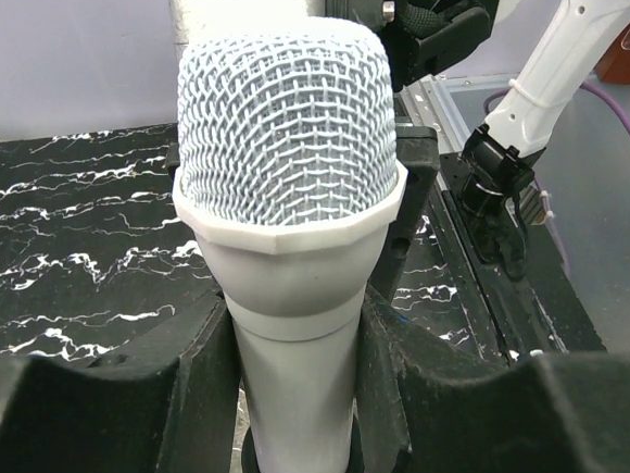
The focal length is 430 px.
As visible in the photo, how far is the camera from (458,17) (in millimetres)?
225

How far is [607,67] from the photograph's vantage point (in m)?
0.790

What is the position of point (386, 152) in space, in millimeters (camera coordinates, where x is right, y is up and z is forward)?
(14, 16, 83)

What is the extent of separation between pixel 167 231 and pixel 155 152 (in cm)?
15.9

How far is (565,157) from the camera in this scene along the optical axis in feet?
2.319

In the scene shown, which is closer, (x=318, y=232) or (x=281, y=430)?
(x=318, y=232)

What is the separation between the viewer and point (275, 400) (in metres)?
0.115

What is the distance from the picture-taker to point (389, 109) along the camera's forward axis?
0.083 meters

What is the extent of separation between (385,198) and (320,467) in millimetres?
94

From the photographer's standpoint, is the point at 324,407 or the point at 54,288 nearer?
the point at 324,407

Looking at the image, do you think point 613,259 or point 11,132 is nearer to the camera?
point 613,259

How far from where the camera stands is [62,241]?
589 mm

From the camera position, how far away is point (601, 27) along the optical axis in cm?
38.9

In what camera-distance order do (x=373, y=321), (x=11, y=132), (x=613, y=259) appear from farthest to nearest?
(x=11, y=132)
(x=613, y=259)
(x=373, y=321)

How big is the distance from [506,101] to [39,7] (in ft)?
2.044

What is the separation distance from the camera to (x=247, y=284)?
87 millimetres

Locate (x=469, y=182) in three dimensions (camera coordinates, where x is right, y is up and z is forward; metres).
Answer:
(0.216, 0.076, 0.599)

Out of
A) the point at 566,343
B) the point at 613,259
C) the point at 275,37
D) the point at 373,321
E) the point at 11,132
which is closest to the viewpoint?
the point at 275,37

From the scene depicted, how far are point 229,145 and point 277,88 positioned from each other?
0.042ft

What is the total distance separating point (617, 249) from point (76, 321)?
2.430ft

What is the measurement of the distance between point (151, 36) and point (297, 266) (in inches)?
26.16

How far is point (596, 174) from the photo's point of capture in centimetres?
69.0

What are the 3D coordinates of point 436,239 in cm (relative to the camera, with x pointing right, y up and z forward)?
(17.2, -0.5, 61.1)
